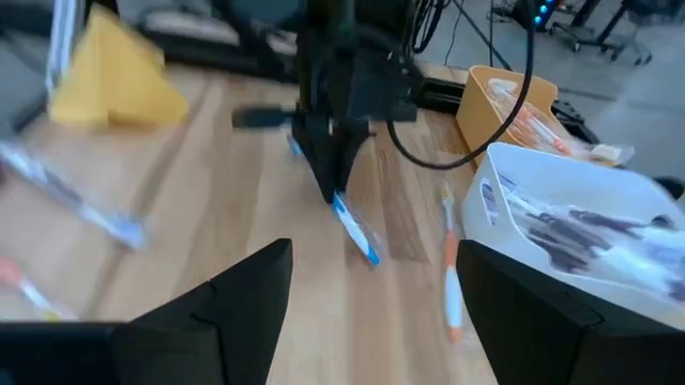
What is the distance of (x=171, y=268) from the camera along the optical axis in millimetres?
277

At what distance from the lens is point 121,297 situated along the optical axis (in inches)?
9.94

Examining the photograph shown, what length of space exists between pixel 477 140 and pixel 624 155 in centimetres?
15.6

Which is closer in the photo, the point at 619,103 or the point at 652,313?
the point at 652,313

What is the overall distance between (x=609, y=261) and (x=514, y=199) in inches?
3.70

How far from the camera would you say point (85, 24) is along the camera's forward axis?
40.8cm

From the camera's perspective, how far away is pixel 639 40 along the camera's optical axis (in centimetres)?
454.3

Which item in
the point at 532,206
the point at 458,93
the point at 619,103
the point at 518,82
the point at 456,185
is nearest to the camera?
the point at 532,206

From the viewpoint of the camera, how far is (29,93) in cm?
38.5

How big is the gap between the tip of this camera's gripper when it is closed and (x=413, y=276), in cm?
22.5

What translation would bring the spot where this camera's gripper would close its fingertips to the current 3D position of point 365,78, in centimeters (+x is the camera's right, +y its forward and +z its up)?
(0.7, 15.5, 10.7)

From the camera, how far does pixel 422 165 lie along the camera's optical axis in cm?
44.1

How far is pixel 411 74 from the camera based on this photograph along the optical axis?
0.28 m

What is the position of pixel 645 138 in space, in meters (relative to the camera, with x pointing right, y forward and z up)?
(2.463, 2.793, 0.454)

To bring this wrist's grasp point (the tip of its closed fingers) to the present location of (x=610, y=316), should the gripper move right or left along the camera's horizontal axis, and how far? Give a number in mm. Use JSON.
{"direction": "right", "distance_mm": 37}

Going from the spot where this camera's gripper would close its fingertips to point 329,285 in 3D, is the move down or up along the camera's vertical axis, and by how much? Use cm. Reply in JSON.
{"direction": "down", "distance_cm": 5.9}

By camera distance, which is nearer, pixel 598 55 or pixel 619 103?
pixel 619 103

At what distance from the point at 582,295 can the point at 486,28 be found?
4515mm

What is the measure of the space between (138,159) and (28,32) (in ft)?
0.94

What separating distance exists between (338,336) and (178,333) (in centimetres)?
23.8

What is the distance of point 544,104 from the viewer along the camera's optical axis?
1.706 feet

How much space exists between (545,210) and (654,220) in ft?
0.40

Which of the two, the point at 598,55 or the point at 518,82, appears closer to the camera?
the point at 518,82

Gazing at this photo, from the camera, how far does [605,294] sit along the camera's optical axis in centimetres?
29.4

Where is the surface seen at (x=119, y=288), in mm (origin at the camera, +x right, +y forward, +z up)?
(-166, 257, -70)

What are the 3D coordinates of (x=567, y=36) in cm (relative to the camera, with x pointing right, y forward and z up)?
(279.1, 426.2, 195.1)

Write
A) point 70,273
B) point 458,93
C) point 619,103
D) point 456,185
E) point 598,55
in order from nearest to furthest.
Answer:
point 70,273 < point 456,185 < point 458,93 < point 619,103 < point 598,55
